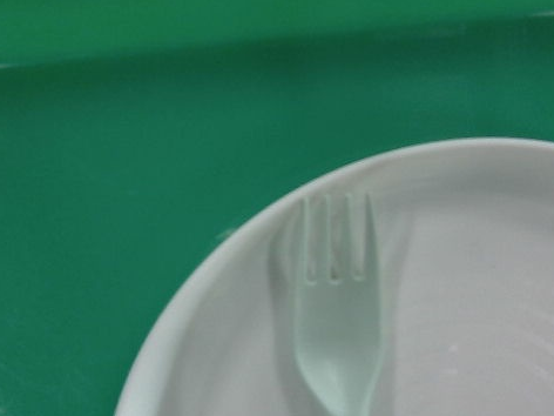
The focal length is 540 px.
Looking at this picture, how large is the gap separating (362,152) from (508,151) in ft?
0.122

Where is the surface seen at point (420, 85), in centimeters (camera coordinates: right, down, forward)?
(3.8, -3.2, 14.3)

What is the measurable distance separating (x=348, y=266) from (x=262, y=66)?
2.21 inches

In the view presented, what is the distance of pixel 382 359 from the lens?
140 millimetres

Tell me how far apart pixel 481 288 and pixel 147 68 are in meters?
0.105

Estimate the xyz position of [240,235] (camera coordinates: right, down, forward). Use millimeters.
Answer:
(-10, 7, 145)

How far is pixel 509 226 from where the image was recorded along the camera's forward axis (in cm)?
14.3

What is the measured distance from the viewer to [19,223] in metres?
0.147

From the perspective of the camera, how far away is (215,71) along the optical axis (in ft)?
0.467

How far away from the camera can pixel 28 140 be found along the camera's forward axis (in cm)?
14.5

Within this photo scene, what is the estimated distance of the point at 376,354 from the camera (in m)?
0.140

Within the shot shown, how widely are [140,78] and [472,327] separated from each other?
0.109 metres

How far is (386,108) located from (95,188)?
3.13 inches

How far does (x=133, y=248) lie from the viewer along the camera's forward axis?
14.8cm

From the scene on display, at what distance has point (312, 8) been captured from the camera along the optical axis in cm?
13.1

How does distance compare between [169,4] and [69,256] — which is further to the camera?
[69,256]

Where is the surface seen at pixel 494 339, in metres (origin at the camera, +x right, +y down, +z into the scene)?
(0.059, 0.035, 0.143)

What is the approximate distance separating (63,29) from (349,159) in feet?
0.249

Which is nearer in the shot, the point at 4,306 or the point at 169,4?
the point at 169,4

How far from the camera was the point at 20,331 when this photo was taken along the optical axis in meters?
0.150
